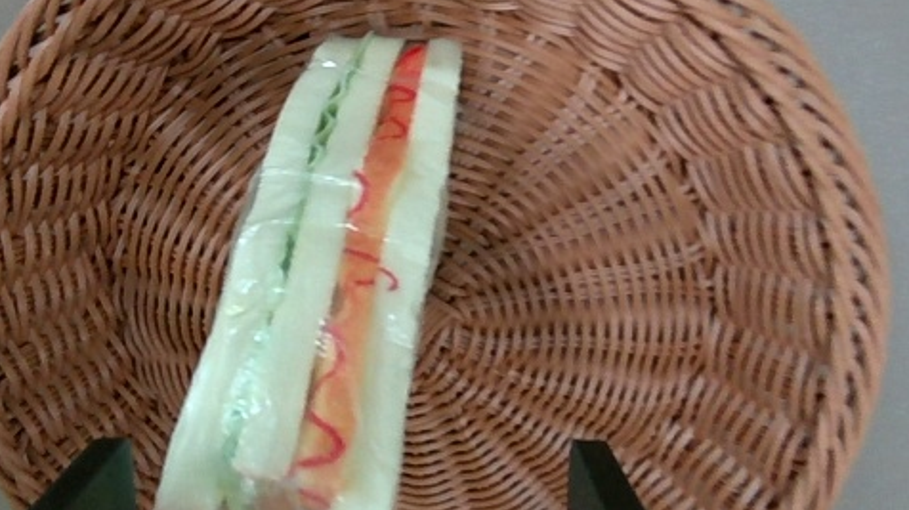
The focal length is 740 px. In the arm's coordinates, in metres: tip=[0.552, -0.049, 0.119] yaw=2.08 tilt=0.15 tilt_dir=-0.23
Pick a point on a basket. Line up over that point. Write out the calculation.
Basket: pixel (659, 285)
Spot straight below the gripper: (357, 451)
Gap right in the image: about 0.088 m
Gap up in the image: about -0.001 m
Image right, in the arm's axes = (cos(yaw), sin(yaw)) = (cos(2.08), sin(2.08)) = (-0.487, 0.873)
Image up, in the arm's axes = (-sin(yaw), cos(yaw)) = (-0.873, -0.487)
Move = gap right * image right + gap up * image up = 0.088 * (-0.487, 0.873) + (-0.001) * (-0.873, -0.487) = (-0.042, 0.077) m
New position = tip + move = (0.552, -0.049) + (-0.042, 0.077) = (0.510, 0.028) m
Length of the move = sqrt((-0.042)^2 + 0.077^2) = 0.088 m
Lined up before the move (within 0.02 m)? 0.088 >= 0.02, so no
